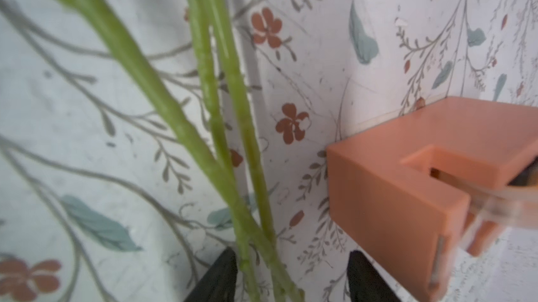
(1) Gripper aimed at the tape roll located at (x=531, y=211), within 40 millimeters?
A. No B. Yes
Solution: A. No
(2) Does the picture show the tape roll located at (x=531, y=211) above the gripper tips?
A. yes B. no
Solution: A. yes
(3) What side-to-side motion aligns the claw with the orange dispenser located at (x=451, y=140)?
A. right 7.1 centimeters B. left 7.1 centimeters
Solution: A. right 7.1 centimeters
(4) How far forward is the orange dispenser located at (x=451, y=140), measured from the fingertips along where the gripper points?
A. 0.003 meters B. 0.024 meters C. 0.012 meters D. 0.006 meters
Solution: B. 0.024 meters
